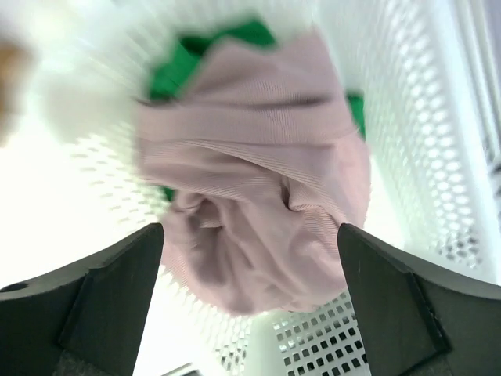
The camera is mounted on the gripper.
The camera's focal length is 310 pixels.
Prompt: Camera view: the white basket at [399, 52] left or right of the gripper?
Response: right

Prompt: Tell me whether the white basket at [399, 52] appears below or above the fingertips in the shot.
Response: above

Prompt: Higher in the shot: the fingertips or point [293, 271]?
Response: the fingertips

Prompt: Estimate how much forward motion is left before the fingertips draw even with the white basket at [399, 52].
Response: 14.1 centimeters

